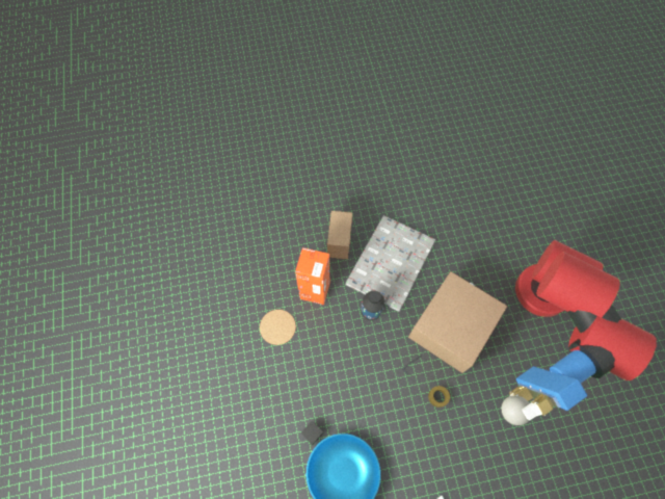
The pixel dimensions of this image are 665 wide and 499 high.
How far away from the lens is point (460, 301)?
1.253m

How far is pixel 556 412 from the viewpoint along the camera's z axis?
48.86 inches

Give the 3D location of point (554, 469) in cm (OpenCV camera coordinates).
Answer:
(52.8, 52.3, 118.8)

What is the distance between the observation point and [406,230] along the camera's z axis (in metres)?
1.431

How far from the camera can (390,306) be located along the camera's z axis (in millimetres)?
1349

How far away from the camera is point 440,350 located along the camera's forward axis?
124.6 cm

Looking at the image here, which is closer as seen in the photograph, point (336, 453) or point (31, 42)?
point (336, 453)

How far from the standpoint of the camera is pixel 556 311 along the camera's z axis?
51.60 inches

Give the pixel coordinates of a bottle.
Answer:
[372,305]

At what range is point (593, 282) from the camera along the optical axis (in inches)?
39.70

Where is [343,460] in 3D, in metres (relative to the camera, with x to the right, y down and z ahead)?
(0.026, 0.506, 1.189)

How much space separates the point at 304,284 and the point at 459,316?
0.394m

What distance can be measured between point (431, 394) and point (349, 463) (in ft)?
0.856

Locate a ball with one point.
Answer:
(514,410)

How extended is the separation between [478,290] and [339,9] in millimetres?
1176

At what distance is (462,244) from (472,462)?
22.62 inches

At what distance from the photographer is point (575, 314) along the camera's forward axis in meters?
1.040

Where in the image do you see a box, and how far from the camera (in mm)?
(313, 276), 1168 mm

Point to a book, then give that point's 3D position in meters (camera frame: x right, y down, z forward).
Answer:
[391,262], at (0.164, 0.036, 1.390)

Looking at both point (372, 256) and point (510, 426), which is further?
point (372, 256)

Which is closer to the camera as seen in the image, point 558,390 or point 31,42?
point 558,390
